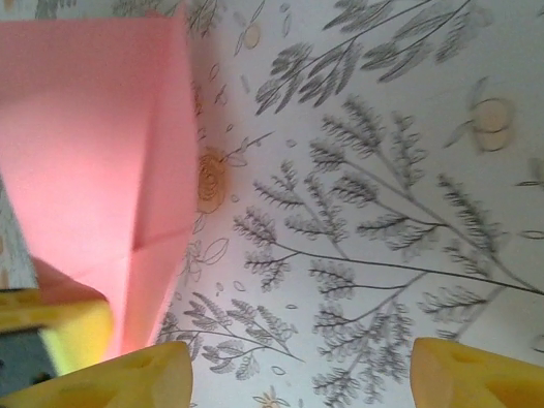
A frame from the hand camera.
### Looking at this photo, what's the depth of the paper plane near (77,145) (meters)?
0.171 m.

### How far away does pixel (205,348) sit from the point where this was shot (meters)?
Depth: 0.189 m.

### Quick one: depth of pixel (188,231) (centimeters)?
18.9 cm.

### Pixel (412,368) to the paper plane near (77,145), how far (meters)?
Roughly 0.152 m.

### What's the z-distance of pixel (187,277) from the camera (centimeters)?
Looks like 19.8 cm.

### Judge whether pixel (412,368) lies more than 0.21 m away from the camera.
No.

